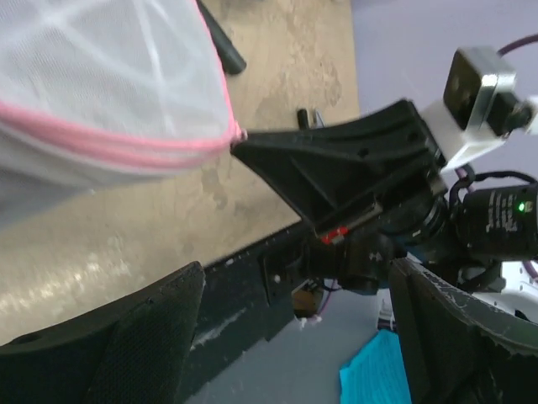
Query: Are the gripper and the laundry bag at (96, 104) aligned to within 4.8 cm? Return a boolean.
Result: false
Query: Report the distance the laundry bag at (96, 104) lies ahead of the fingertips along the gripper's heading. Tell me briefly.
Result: Still 4.0 cm.
